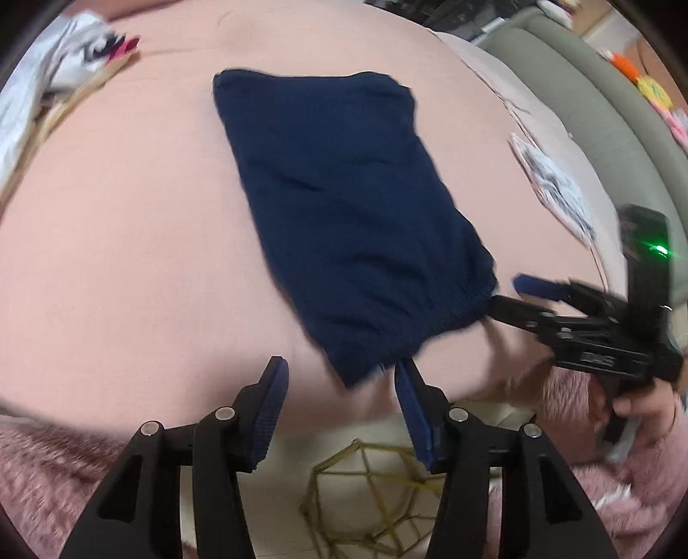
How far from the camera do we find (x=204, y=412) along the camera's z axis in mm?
126

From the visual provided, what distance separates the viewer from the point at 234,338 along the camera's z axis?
0.479 ft

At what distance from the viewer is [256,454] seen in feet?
0.212

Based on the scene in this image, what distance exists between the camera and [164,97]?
0.569ft

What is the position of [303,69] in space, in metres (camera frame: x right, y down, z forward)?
(-0.048, -0.291, 0.252)

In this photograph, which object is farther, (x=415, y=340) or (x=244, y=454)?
(x=415, y=340)

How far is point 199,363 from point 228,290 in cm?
4.8

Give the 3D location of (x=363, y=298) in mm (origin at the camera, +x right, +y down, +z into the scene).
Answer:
(14, 4, 152)

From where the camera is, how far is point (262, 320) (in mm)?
156

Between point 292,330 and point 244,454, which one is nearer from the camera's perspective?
point 244,454

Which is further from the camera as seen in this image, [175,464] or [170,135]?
[170,135]

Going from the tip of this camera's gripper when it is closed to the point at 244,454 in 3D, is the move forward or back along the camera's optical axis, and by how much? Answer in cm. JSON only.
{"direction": "back", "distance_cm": 7.2}

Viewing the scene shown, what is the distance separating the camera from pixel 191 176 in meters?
0.164

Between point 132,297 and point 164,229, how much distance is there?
1.99 inches

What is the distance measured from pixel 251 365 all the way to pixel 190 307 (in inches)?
2.00

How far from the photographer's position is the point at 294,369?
6.01 inches

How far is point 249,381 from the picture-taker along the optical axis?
0.465ft

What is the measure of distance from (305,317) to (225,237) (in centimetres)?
7.7

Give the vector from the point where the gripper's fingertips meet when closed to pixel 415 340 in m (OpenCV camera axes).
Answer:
(0.047, -0.005, 0.027)

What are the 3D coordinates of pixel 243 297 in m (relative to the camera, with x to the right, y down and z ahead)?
(-0.060, 0.004, 0.155)

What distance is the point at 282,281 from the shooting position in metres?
0.157

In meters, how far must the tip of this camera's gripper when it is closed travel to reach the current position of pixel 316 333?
0.025

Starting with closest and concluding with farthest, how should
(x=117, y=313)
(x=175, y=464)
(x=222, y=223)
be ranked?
(x=175, y=464) → (x=117, y=313) → (x=222, y=223)

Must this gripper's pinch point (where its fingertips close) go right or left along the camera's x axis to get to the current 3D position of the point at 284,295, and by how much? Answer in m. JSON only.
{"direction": "left", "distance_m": 0.035}

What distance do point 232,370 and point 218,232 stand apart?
0.297ft

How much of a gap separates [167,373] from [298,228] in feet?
0.387

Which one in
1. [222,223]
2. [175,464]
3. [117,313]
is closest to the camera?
[175,464]
